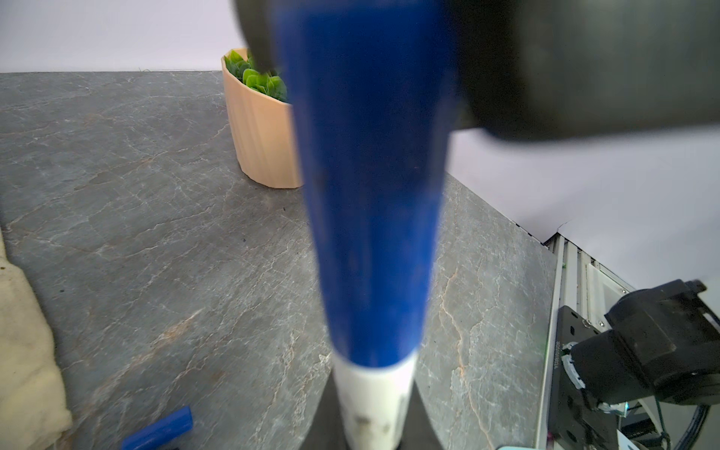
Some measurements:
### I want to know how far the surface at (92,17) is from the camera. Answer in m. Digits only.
0.355

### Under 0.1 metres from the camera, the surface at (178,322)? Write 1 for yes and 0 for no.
0

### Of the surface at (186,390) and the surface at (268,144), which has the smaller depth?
surface at (186,390)

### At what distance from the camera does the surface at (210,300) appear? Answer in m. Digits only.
0.227

